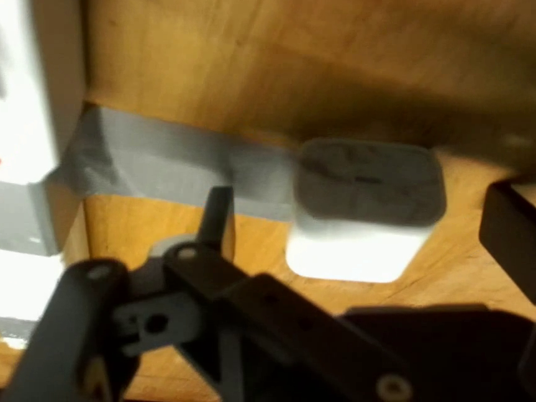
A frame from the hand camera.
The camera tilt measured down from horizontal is 31 deg.
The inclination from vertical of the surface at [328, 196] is 6 deg.
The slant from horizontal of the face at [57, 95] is 90 deg.
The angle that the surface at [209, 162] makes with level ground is 3 deg.
